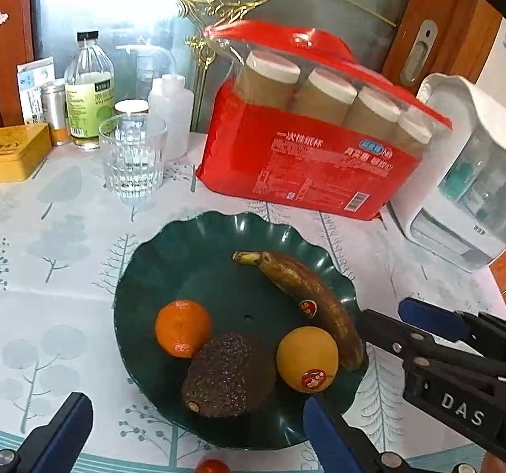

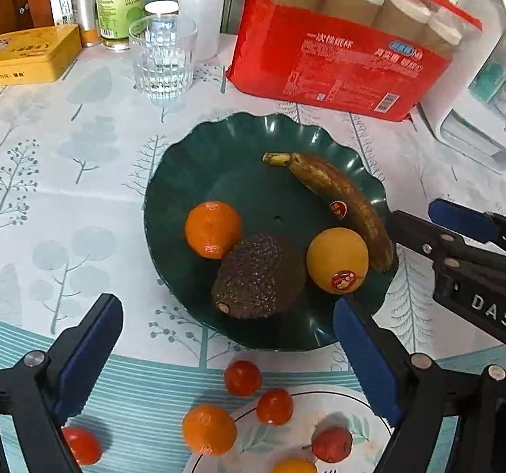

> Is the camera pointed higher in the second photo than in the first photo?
no
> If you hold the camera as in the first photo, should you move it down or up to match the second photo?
down
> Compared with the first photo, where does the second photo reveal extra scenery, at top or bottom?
bottom
